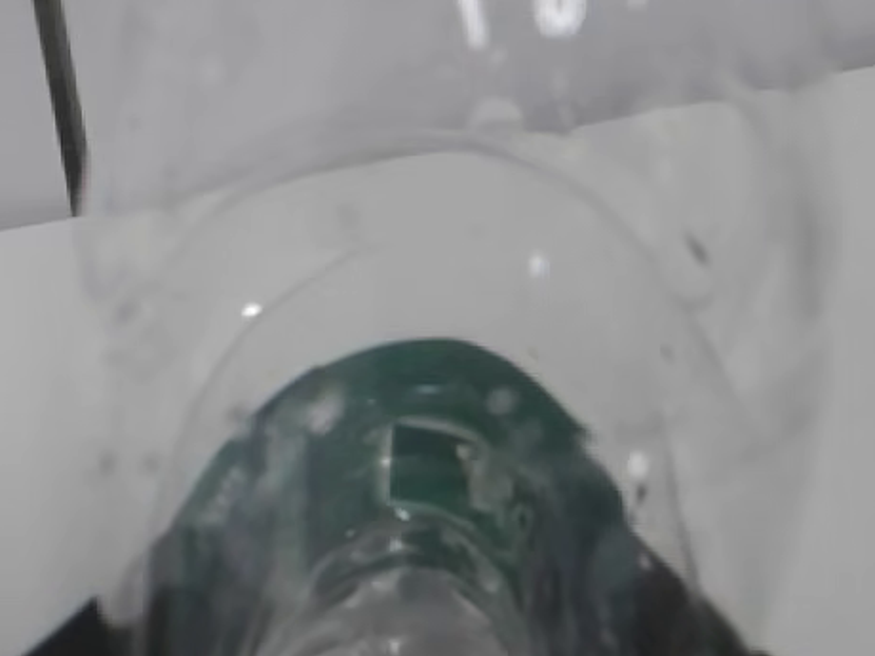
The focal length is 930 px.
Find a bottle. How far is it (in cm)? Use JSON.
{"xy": [459, 227], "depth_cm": 28.8}
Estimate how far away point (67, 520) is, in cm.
18.7
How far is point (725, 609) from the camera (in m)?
0.18
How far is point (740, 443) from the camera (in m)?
0.22
